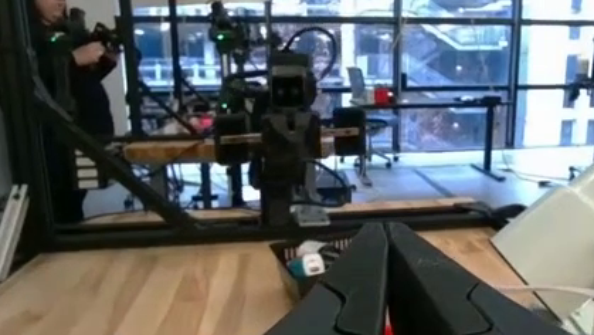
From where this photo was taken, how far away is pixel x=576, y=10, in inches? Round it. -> approximately 172 in
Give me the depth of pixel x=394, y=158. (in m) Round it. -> approximately 4.56 m
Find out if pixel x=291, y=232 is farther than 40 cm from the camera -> yes
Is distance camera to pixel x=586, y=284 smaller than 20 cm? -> no
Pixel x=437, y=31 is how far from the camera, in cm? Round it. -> approximately 442 cm
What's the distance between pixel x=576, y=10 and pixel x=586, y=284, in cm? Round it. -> approximately 504 cm
